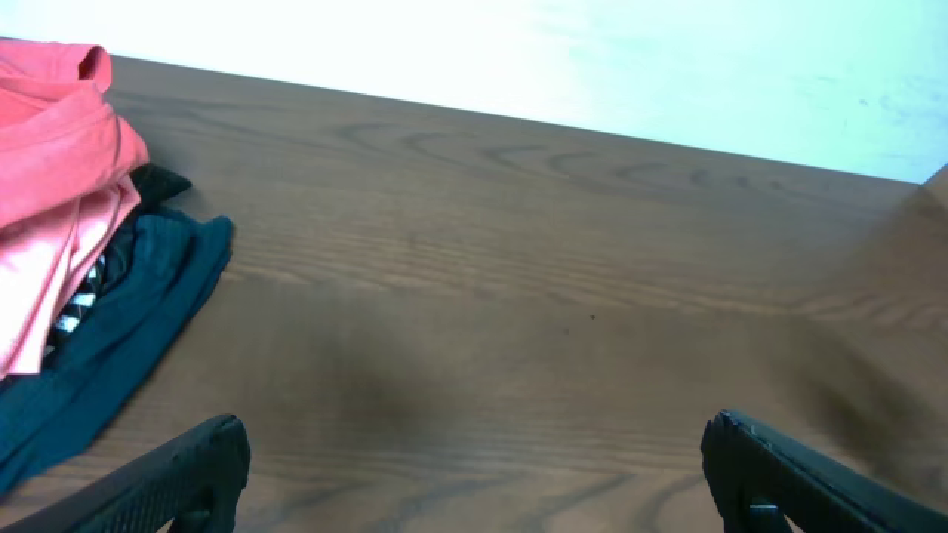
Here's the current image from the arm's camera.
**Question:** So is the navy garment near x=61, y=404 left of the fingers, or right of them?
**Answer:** left

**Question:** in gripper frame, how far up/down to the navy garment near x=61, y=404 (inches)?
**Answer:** 6.0 down

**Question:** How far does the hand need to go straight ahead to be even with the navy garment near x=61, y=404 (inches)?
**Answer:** 6.9

